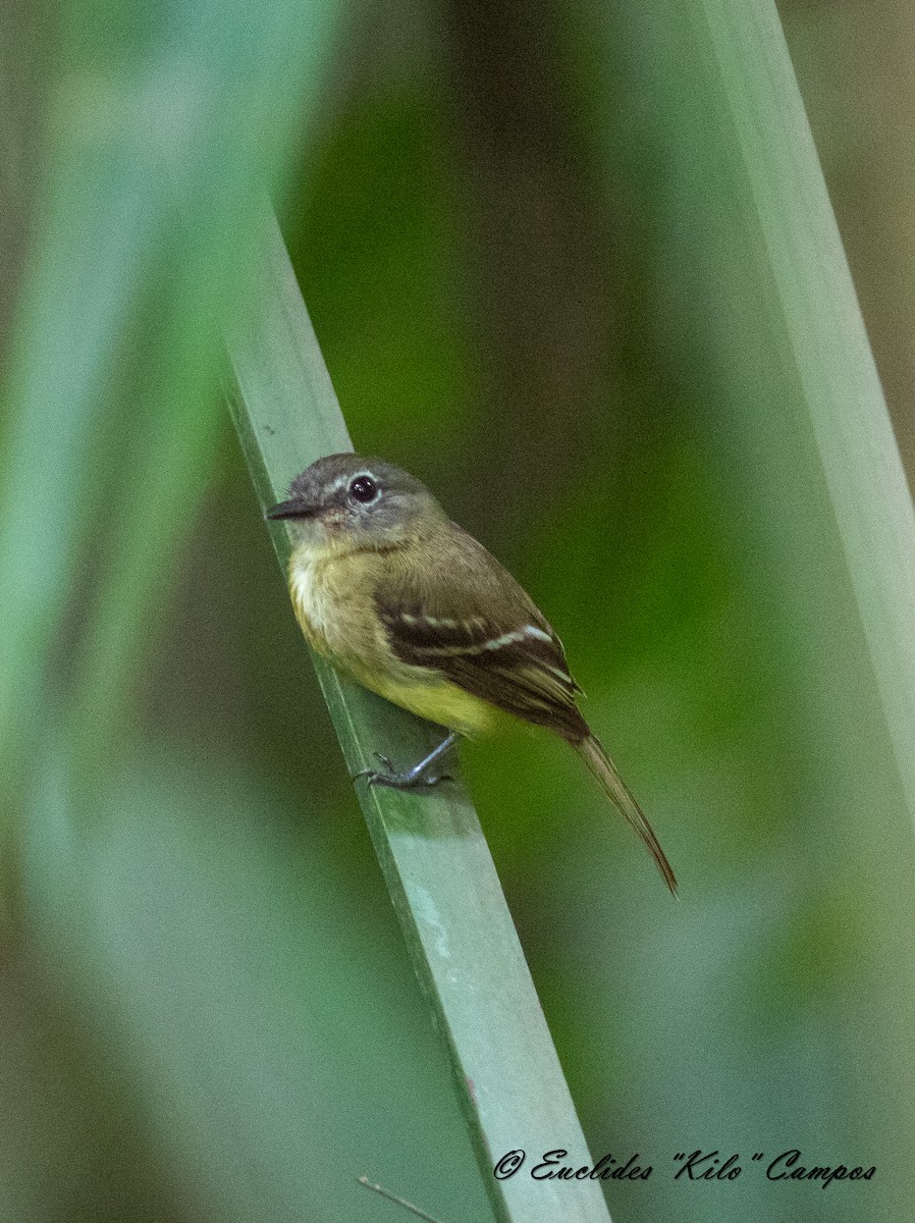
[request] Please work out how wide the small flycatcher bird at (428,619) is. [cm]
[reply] About 3.6 centimeters, judging by the image.
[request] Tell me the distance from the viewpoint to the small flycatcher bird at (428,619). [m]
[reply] Around 0.371 meters.
